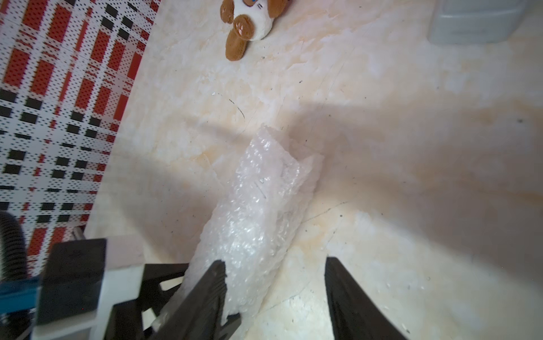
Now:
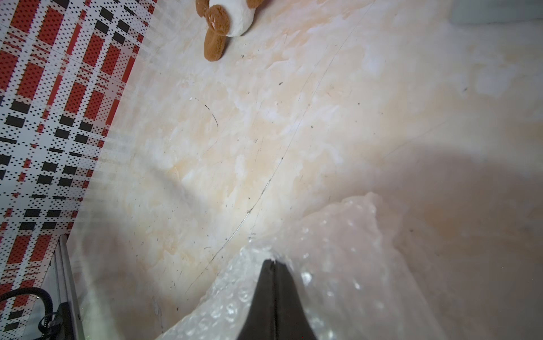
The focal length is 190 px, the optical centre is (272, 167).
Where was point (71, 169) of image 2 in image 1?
[82, 164]
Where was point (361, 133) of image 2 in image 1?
[368, 119]
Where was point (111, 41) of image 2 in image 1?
[116, 37]
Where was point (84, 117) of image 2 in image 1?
[93, 113]
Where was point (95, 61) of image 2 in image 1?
[102, 57]
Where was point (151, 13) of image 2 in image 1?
[154, 9]
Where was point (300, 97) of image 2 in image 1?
[318, 92]
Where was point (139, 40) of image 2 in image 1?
[143, 36]
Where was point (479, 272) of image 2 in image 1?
[445, 201]
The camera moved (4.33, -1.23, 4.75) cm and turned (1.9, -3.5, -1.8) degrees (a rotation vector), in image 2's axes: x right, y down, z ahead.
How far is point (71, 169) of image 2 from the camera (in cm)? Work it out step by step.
Match in image 1: (82, 164)
Lens distortion: small
With the camera's turn undone = (82, 164) rotated by (-1.9, 3.5, 1.8) degrees = (104, 165)
Shift in x = 104 − 71 = 33 px
Pixels from centre = 104 − 272 = -168 px
Depth = (focal length × move right − pixels from centre × move ahead) / shift = (190 × 4.33 − (-168) × 4.75) / 33 = (822.7 − (-798)) / 33 = 1620.7 / 33 = 49.1 cm
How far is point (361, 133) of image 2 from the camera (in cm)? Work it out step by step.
Match in image 1: (368, 119)
Lens distortion: small
With the camera's turn undone = (368, 119) rotated by (-1.9, 3.5, 1.8) degrees = (384, 127)
Shift in x = 384 − 361 = 23 px
Pixels from centre = 384 − 272 = 112 px
Depth = (focal length × move right − pixels from centre × move ahead) / shift = (190 × 4.33 − 112 × 4.75) / 23 = (822.7 − 532) / 23 = 290.7 / 23 = 12.6 cm
